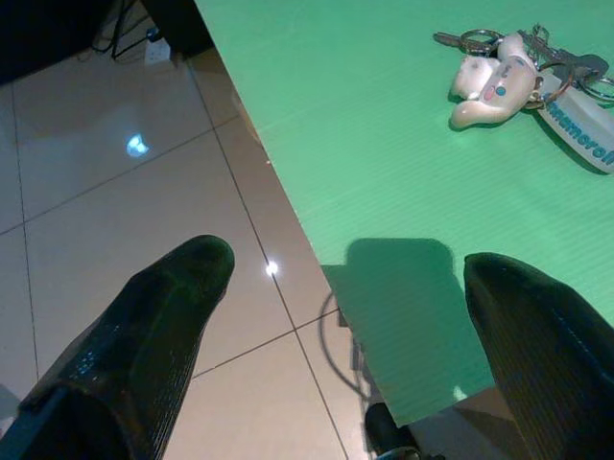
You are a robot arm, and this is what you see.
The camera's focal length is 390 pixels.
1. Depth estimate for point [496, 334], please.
approximately 8.5 centimetres
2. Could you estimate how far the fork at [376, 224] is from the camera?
can't see any fork
